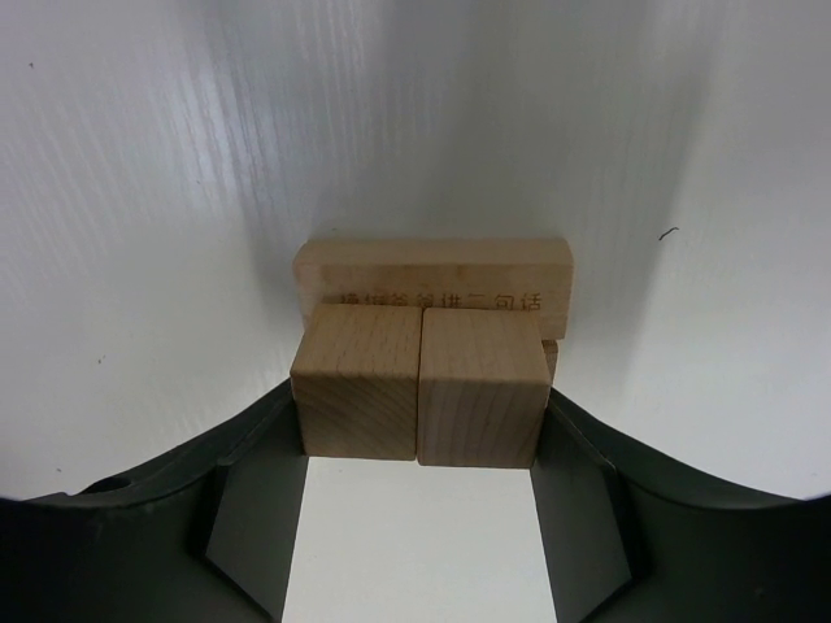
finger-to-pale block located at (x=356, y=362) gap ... 3.4 centimeters.
